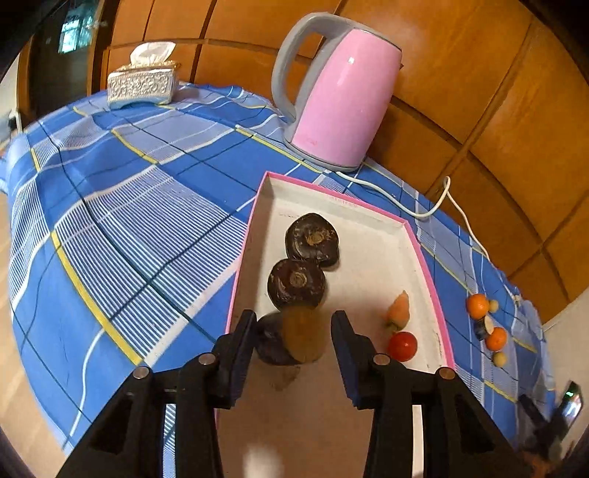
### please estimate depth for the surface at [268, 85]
17.7 inches

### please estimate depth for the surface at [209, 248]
6.9 inches

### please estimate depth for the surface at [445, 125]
13.0 inches

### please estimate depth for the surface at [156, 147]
9.7 inches

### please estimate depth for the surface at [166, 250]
6.3 inches

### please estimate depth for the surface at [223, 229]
7.6 inches

